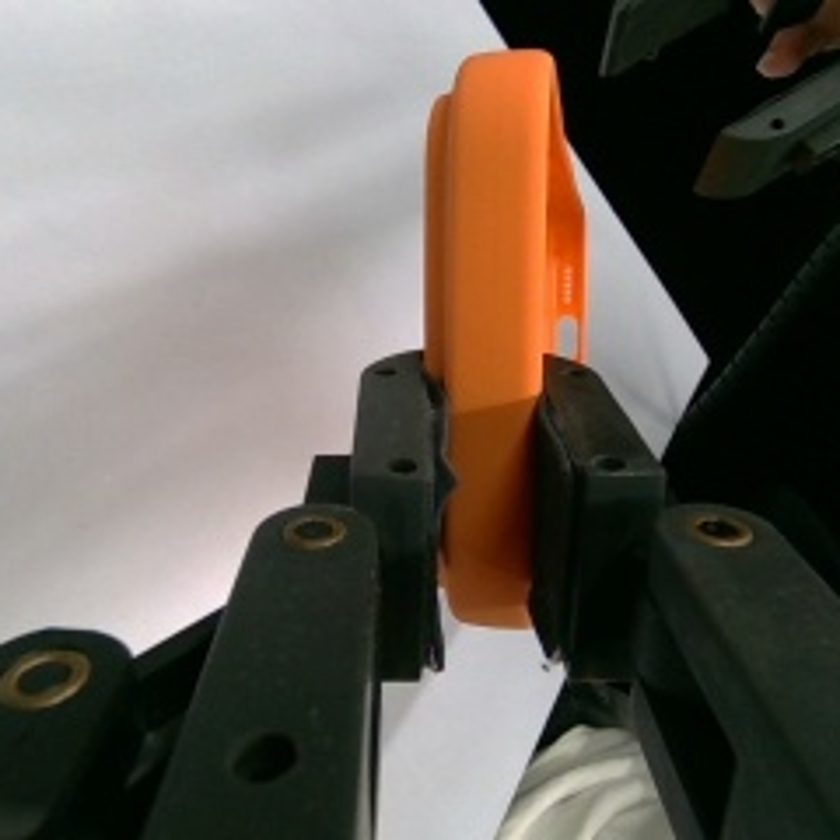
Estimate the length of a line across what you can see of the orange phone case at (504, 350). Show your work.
Real size ≈ 7.6 cm
Edge pixels: (504, 54), (504, 624)
Size in the image = 624 - 54 = 570 px
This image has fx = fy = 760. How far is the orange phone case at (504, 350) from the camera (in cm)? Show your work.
Depth = focal length × real size / size in the image = 760 × 7.6 / 570 = 10.1 cm
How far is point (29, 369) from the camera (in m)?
0.182
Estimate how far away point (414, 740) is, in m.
0.223
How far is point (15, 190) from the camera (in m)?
0.197
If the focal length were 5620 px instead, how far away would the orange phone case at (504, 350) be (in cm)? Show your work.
Depth = focal length × real size / size in the image = 5620 × 7.6 / 570 = 74.9 cm
